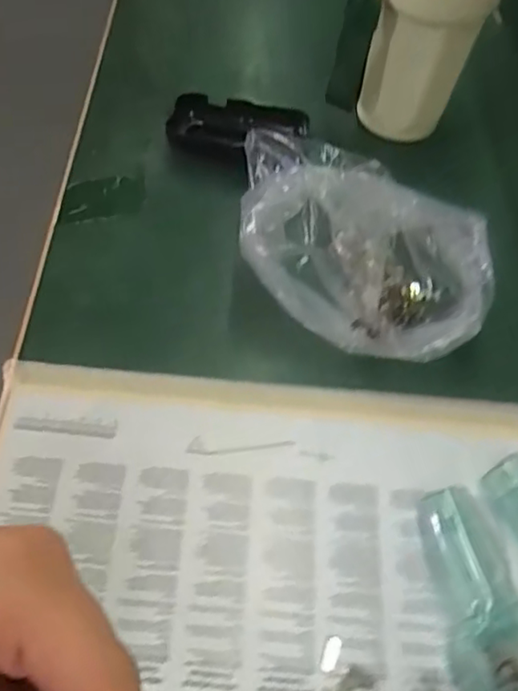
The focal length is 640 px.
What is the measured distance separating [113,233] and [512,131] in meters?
0.356

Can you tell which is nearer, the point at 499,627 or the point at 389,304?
the point at 499,627

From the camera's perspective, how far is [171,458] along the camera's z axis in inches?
14.39

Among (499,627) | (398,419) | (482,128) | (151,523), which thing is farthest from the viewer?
(482,128)

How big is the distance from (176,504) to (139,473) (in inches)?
1.10

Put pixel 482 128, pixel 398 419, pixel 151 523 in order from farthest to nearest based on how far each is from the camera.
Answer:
pixel 482 128, pixel 398 419, pixel 151 523

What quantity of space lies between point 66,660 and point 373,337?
27.0 cm

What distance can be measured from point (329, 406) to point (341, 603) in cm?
10.8

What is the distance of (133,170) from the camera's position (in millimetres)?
485

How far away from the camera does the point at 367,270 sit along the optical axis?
434 mm

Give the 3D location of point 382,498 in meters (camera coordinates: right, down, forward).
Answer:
(0.069, 0.084, 0.364)

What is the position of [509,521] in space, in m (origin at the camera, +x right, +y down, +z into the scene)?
(0.137, 0.096, 0.360)

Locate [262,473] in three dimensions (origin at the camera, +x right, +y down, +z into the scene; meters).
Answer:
(0.002, 0.071, 0.365)

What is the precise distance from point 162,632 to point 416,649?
0.125m

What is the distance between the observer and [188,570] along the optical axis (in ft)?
1.107

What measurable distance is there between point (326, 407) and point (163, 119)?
0.259 meters

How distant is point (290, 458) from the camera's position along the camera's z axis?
14.58 inches

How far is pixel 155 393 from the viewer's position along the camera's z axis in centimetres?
38.5

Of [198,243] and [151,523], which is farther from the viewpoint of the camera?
[198,243]

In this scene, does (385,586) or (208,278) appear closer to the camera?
(385,586)

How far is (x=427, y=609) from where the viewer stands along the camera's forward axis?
13.32 inches

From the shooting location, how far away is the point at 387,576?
13.56 inches

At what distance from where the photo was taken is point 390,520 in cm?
35.9
